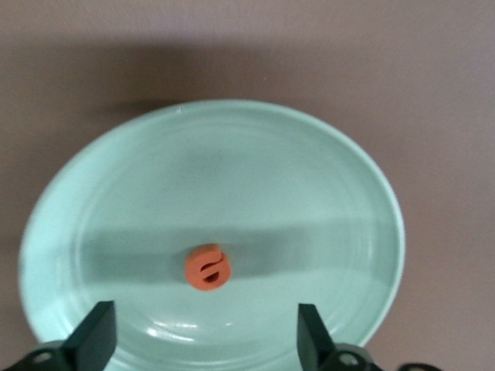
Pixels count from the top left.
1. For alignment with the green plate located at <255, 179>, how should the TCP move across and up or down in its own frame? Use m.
In the gripper's frame, pointing the fingers straight at the green plate located at <255, 179> calls for a shift of 0.023 m right and 0.061 m up.
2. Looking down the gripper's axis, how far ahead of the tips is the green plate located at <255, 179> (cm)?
2.6 cm ahead.
